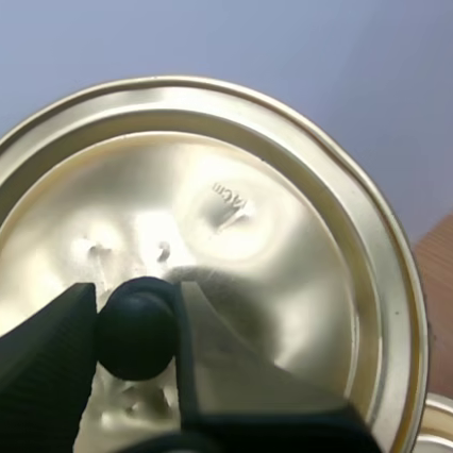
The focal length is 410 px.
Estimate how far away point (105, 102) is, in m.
0.151
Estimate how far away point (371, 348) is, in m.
0.132
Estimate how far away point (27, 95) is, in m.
0.252
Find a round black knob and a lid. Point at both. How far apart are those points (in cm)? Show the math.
Round black knob: pixel (136, 328), depth: about 11.8 cm
Lid: pixel (172, 208), depth: about 15.0 cm
Offset across the image: about 3.4 cm
Depth offset = 15.0 - 11.8 = 3.2 cm
Total distance = sqrt(offset across the image^2 + depth offset^2) = sqrt(3.4^2 + 3.2^2) = 4.7 cm
